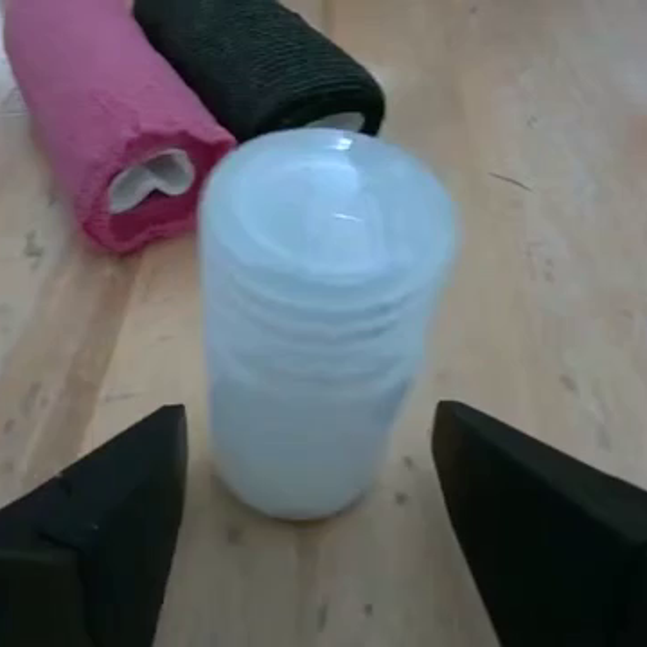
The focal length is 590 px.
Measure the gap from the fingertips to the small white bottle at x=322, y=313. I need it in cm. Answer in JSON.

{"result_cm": 4.7}

